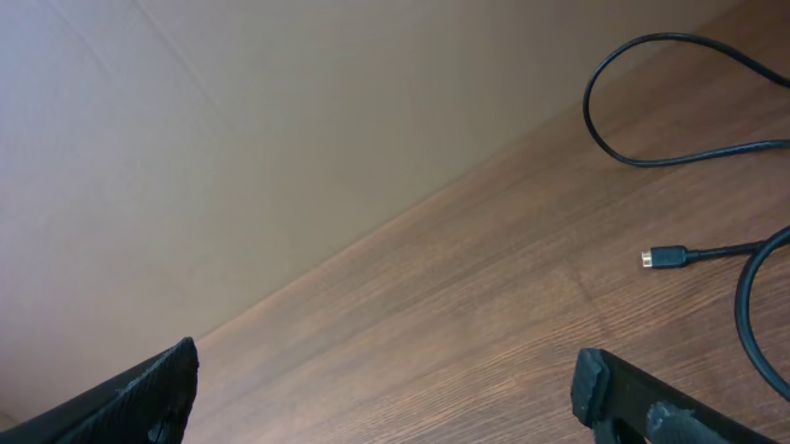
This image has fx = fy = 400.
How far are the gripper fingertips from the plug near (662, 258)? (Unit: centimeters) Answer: Roughly 27.5 centimeters.
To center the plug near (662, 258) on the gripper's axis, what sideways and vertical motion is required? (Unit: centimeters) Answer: Right by 19.5 centimeters and down by 7.2 centimeters.
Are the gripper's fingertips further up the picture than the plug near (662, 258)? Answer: No.
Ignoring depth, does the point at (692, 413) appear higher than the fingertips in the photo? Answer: No.
